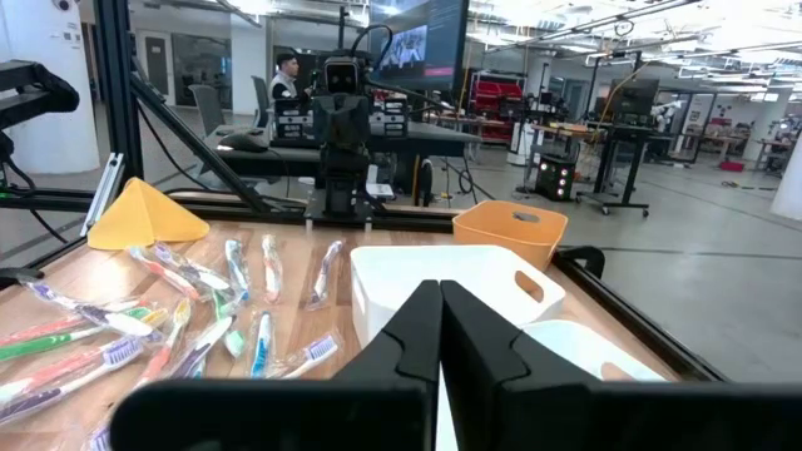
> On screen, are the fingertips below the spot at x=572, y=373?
no
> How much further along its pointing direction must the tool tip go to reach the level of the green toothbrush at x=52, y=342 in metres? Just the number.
0.207
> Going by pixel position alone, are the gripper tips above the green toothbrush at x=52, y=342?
yes
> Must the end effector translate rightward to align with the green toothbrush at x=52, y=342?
no
